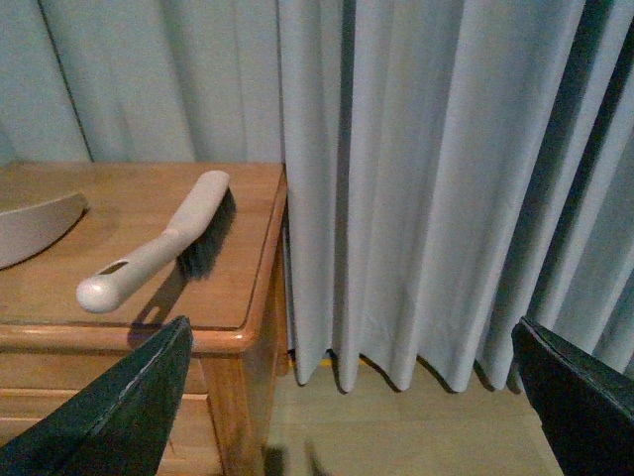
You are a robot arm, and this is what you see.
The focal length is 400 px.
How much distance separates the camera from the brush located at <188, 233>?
380 millimetres
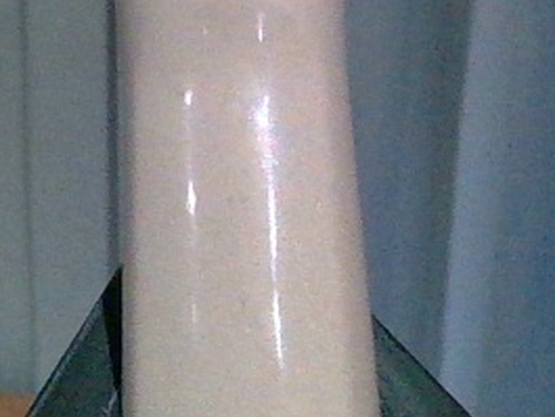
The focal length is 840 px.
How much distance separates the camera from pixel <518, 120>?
640 millimetres
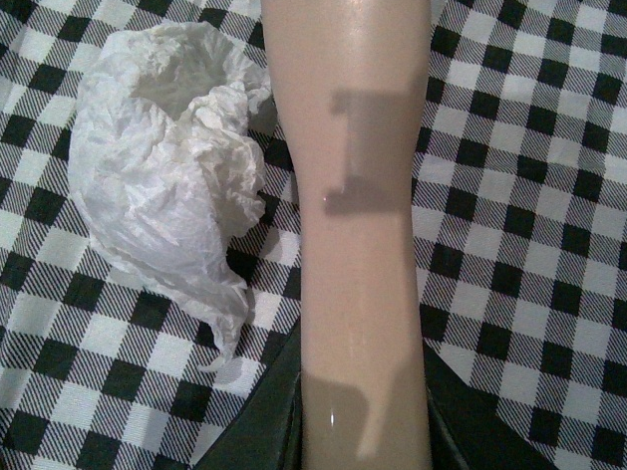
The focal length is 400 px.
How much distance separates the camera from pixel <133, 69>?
91 millimetres
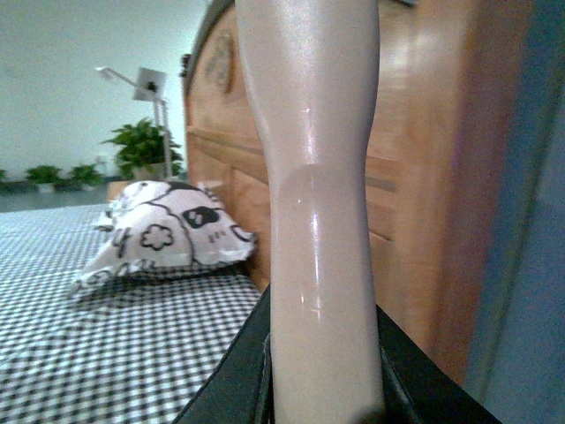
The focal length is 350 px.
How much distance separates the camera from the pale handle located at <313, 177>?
81 millimetres
